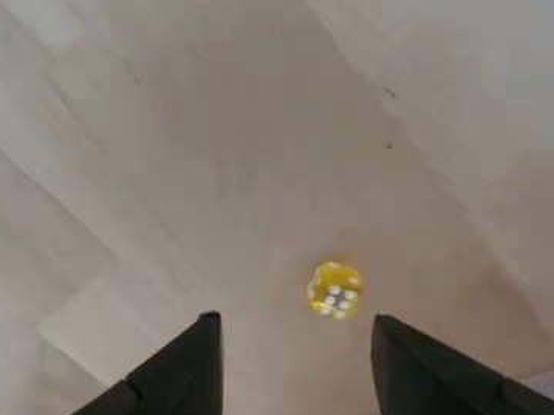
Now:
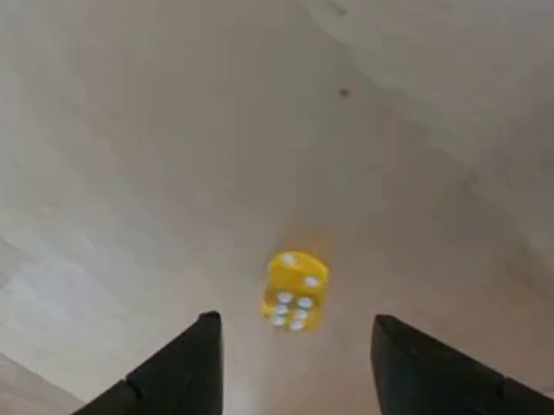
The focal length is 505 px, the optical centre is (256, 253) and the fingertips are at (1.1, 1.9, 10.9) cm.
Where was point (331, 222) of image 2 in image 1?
[366, 236]
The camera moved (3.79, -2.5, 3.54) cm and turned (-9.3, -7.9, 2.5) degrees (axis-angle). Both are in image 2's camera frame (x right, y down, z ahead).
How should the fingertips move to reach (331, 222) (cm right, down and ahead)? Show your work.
Same point in image 1: (366, 236)
Lens distortion: small
Without the rotation = (366, 236) rotated by (9.3, 7.9, -2.5) degrees = (442, 143)
Shift in x = 442 - 331 = 111 px
Pixels from centre = 442 - 256 = 186 px
Depth = (focal length × move right - pixels from centre × move ahead) / shift = (505 × 3.79 - 186 × 3.54) / 111 = (1913.95 - 658.44) / 111 = 1255.51 / 111 = 11.3 cm
Right of the camera = (x - centre x) × depth / focal length = (331 - 256) × 11.3 / 505 = 1.7 cm
Down from the camera = (y - centre y) × depth / focal length = (222 - 253) × 11.3 / 505 = -0.7 cm
From the fingertips = (right, down, depth) - fingertips = (1.7, -0.7, 11.3) - (1.1, 1.9, 10.9) = (0.6, -2.6, 0.4) cm
Between the fingers? no
